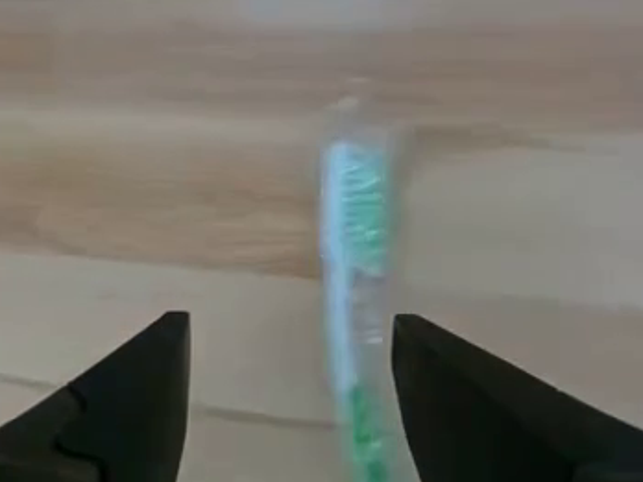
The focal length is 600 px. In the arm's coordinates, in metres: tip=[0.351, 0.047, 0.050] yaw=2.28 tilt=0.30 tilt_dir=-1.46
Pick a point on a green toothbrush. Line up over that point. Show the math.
Green toothbrush: at (355, 316)
Going straight down, the gripper lands at: (327, 260)
Gap right in the image ~ 0.008 m
Gap up in the image ~ -0.016 m
Image right, in the arm's axes = (cos(yaw), sin(yaw)) = (cos(2.28), sin(2.28)) = (-0.651, 0.759)
Image up, in the arm's axes = (-sin(yaw), cos(yaw)) = (-0.759, -0.651)
Move = gap right * image right + gap up * image up = 0.008 * (-0.651, 0.759) + (-0.016) * (-0.759, -0.651) = (0.007, 0.016) m
Target = tip + move = (0.351, 0.047) + (0.007, 0.016) = (0.358, 0.063) m
Distance to move = sqrt(0.007**2 + 0.016**2) = 0.017 m
Lined up before the move (within 0.02 m)? 0.017 < 0.02, so yes
